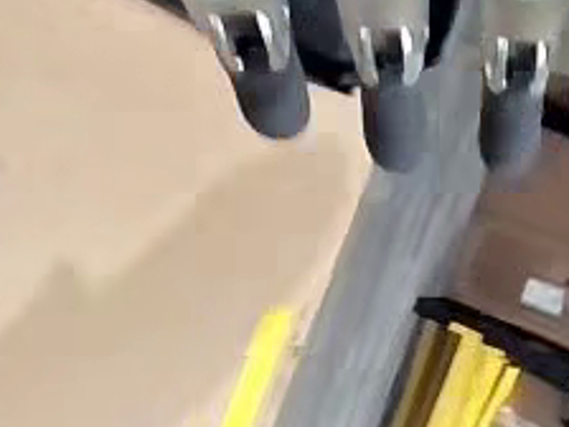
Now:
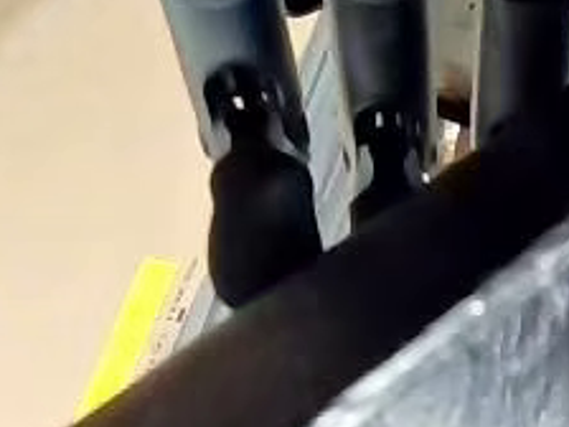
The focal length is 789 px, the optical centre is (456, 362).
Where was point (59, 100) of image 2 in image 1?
[204, 187]
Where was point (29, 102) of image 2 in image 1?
[182, 195]
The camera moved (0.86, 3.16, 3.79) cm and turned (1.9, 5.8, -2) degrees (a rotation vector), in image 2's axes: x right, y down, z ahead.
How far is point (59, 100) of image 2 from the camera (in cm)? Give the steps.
Same point in image 1: (204, 187)
Lens distortion: small
Corrected for the turn = (204, 187) rotated by (-1.9, -5.8, 2) degrees = (121, 198)
Parallax in y = 198 - 100 = 98 px
Pixels from centre = 198 - 362 = -164 px
Depth = (focal length · move down - pixels from centre · move ahead) / parallax = (789 · 3.16 - (-164) · 3.79) / 98 = (2493.24 - (-621.56)) / 98 = 3114.8 / 98 = 31.8 cm
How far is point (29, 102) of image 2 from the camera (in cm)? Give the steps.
Same point in image 1: (182, 195)
Lens distortion: small
Corrected for the turn = (182, 195) rotated by (-1.9, -5.8, 2) degrees = (97, 205)
Parallax in y = 205 - 102 = 103 px
Pixels from centre = 205 - 362 = -157 px
Depth = (focal length · move down - pixels from centre · move ahead) / parallax = (789 · 3.16 - (-157) · 3.79) / 103 = (2493.24 - (-595.03)) / 103 = 3088.27 / 103 = 30.0 cm
